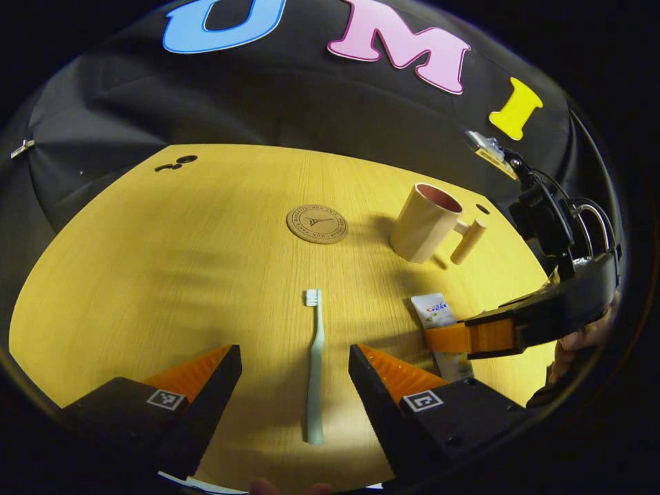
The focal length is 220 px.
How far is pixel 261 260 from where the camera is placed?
25.2 cm

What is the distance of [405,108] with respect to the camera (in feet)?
1.404

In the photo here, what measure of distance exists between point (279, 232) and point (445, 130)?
0.558m

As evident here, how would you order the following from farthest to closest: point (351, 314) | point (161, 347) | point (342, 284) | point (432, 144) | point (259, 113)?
point (432, 144)
point (259, 113)
point (342, 284)
point (351, 314)
point (161, 347)

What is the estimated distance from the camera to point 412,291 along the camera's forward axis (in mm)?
266

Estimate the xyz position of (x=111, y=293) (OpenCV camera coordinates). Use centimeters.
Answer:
(-25.0, 6.0, 15.3)

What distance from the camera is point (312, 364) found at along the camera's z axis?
0.170 m

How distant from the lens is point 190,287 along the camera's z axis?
0.199m

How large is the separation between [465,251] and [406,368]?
0.230 m

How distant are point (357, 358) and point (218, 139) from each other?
0.671 meters

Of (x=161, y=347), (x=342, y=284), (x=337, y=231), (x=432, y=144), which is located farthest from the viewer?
(x=432, y=144)

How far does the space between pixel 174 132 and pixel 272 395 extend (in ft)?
2.411

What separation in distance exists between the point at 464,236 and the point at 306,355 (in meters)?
0.259

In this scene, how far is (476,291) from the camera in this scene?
290 millimetres

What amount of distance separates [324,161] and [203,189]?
1.072 feet

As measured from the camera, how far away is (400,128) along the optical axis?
1.595ft

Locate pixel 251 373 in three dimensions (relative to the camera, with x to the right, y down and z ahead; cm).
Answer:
(-6.3, 12.5, 15.2)

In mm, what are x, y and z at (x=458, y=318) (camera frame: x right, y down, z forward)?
(175, 104, 244)

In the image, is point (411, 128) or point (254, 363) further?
point (411, 128)

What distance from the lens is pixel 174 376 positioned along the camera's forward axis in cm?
7.4

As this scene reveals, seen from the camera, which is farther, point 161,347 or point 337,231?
point 337,231

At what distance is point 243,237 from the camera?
10.78 inches

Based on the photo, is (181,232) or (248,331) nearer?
(248,331)
